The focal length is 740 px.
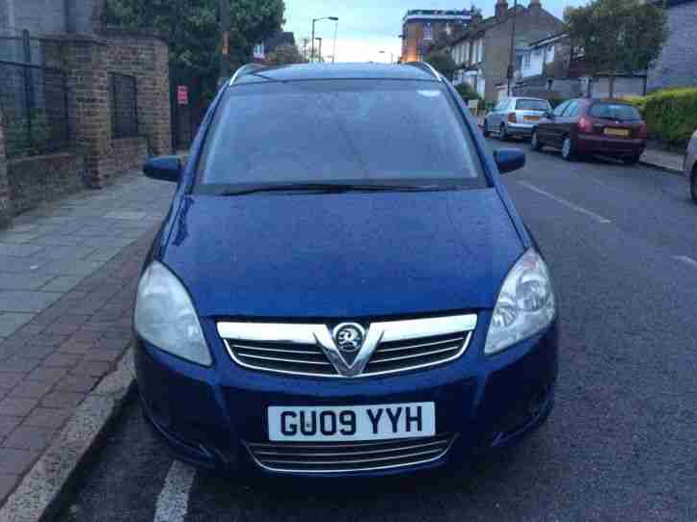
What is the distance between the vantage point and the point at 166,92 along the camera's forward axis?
15628 millimetres

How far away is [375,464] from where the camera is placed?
2.69 m

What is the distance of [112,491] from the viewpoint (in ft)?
10.2

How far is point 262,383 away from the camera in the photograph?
261cm

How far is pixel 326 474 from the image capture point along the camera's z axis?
8.80 ft

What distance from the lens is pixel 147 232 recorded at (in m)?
8.22

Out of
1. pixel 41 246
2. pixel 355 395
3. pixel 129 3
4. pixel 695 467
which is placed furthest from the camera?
pixel 129 3

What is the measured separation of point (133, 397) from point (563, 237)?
5.91 metres

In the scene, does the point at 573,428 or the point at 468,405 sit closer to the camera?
the point at 468,405

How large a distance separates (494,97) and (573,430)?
62931 mm

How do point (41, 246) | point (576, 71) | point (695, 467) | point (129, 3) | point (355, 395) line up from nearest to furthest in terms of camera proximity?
point (355, 395) → point (695, 467) → point (41, 246) → point (129, 3) → point (576, 71)

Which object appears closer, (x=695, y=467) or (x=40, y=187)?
(x=695, y=467)

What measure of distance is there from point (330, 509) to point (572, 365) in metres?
2.11

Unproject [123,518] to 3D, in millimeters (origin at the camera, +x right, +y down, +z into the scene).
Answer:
(-875, 1005, 2881)

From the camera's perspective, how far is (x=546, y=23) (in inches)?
2534

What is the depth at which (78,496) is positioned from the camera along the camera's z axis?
10.1 ft

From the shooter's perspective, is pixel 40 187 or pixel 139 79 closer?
pixel 40 187

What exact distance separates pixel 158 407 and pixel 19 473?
746 millimetres

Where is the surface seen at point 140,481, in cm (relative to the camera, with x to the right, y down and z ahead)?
(-89, 94, 317)

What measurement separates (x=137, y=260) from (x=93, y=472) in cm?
378

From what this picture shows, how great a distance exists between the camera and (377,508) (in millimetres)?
2916

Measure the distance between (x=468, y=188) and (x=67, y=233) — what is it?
563 centimetres

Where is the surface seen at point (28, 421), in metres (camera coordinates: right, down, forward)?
(-1.53, 0.77, 3.54)
